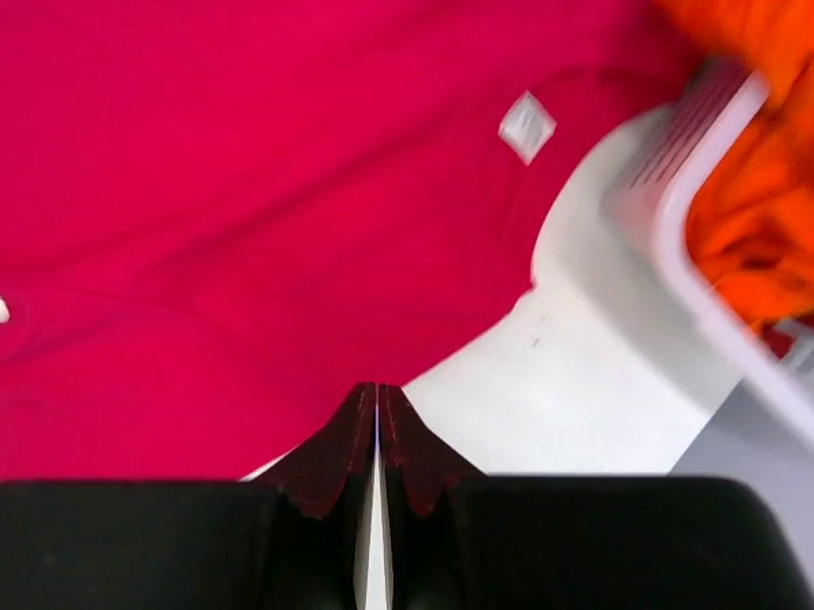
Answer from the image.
Q1. Operator question: is the orange t-shirt at 760,225 on the right of the gripper?
a. Yes
b. No
A1. a. Yes

Q2. Determine the axial distance between the fingertips and the orange t-shirt at 760,225.
a. 27.9 cm
b. 4.3 cm
c. 15.0 cm
d. 8.0 cm
A2. c. 15.0 cm

